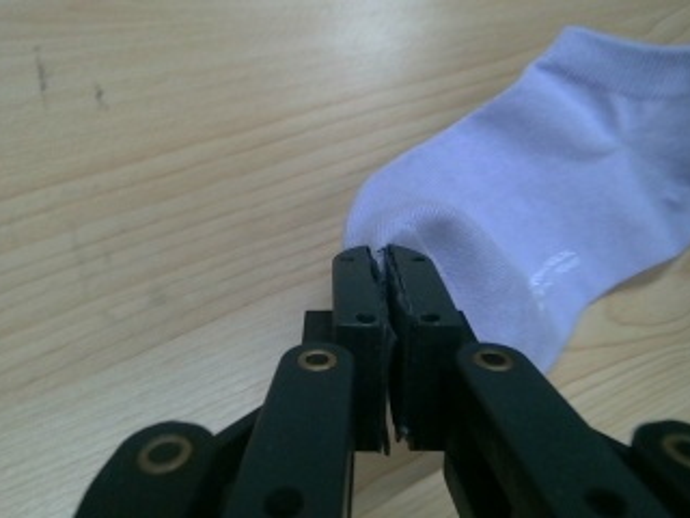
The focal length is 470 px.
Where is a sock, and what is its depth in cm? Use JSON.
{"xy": [570, 186], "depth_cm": 17.1}
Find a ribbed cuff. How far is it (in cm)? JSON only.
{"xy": [637, 70], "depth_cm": 15.9}
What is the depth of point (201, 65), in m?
0.207
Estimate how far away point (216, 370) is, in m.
0.142
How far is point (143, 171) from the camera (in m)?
0.175
